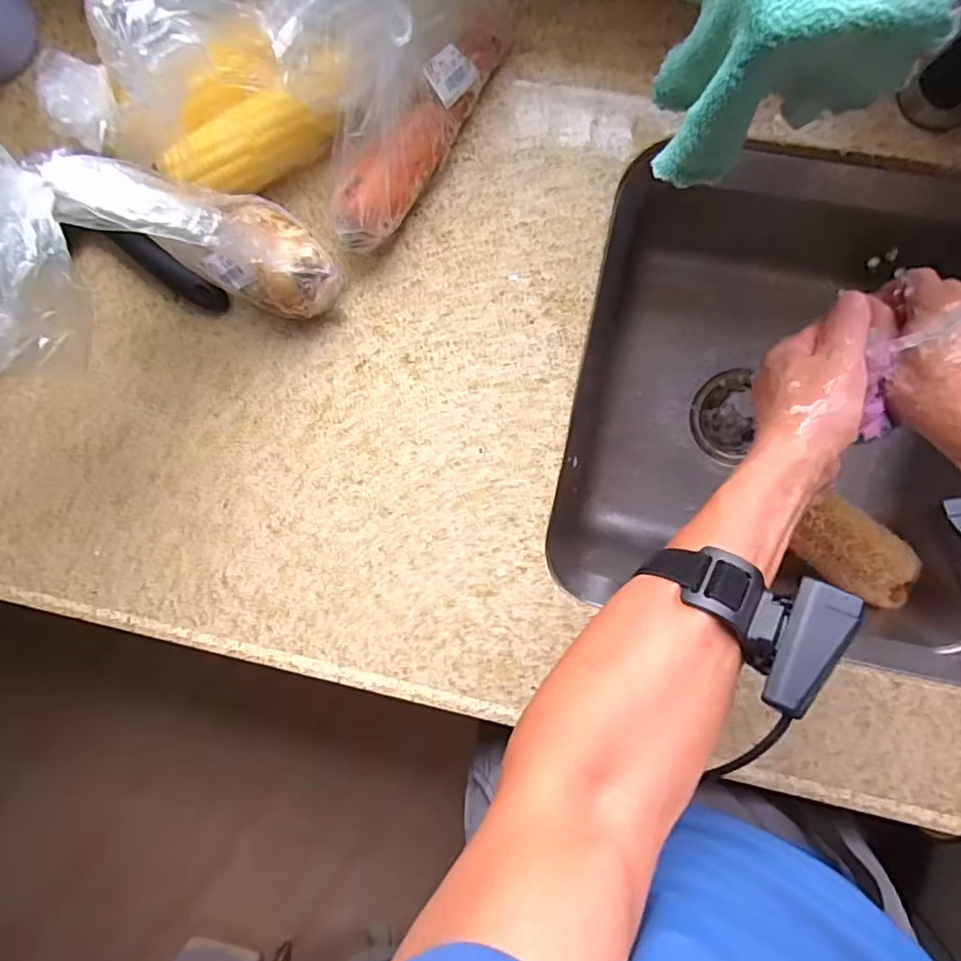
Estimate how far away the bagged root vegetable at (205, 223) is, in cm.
41.2
